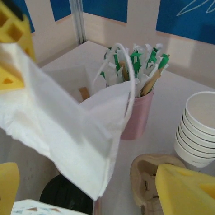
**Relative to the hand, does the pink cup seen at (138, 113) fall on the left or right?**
right

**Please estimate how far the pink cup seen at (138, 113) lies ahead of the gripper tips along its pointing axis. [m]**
0.288

